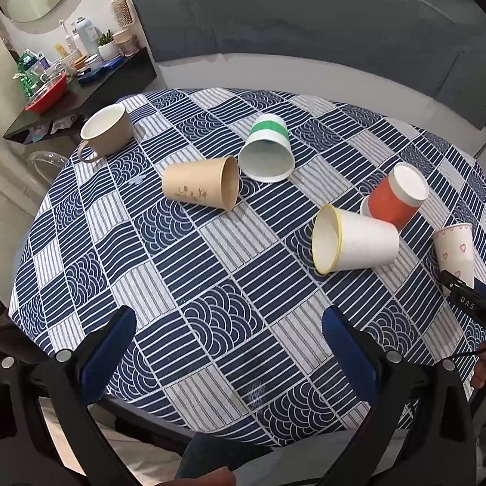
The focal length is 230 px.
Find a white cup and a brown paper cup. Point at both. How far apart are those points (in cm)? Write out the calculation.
White cup: at (347, 240), depth: about 19.6 cm
Brown paper cup: at (206, 182), depth: about 25.0 cm
Offset in the image plane: about 15.1 cm
Depth offset = 25.0 - 19.6 = 5.4 cm
Straight-line distance = sqrt(offset in the image plane^2 + depth offset^2) = sqrt(15.1^2 + 5.4^2) = 16.0 cm
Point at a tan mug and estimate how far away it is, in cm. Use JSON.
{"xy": [107, 132], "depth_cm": 32.0}
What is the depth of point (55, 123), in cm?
53.3
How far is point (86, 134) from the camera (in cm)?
33.6
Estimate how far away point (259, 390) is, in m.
0.210
